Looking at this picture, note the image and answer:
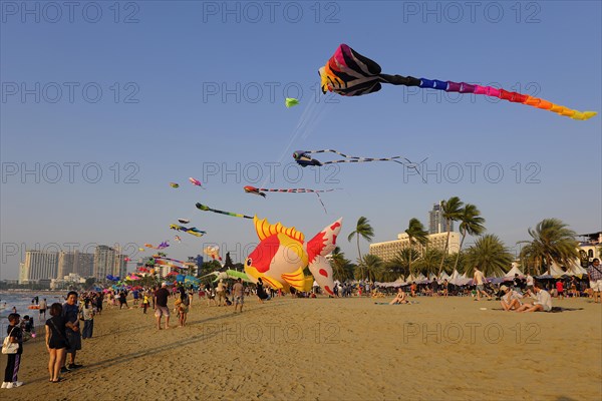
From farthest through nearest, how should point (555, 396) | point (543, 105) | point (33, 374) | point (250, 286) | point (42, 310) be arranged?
point (250, 286)
point (42, 310)
point (33, 374)
point (555, 396)
point (543, 105)

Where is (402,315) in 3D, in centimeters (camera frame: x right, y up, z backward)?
(348, -393, -1469)

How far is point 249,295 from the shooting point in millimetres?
45375

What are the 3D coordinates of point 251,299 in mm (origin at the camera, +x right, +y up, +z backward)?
(-3849, -7660, -33281)

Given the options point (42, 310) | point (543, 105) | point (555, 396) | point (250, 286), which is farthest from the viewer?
point (250, 286)

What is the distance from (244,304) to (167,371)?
1808 cm

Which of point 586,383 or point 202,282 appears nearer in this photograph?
point 586,383

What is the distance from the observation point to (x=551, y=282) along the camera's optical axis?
133 feet

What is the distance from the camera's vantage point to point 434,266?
63.8 m

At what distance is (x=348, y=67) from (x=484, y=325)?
9.15 meters

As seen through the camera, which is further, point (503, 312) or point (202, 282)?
point (202, 282)

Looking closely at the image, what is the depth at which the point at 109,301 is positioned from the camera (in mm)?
40969

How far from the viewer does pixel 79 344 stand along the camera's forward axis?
8.73 metres

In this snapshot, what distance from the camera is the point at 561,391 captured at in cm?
593

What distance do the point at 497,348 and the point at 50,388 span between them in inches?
328

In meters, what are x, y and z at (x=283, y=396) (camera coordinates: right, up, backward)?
(-0.25, -2.82, -6.18)

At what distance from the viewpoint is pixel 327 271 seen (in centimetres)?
2817

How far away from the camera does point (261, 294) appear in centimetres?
2803

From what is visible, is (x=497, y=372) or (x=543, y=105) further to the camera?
(x=497, y=372)

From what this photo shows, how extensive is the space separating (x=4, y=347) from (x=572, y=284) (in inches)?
1175

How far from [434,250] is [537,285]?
182 feet

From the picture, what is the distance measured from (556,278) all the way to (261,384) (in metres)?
35.5

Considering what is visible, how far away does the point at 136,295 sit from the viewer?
38.4 m
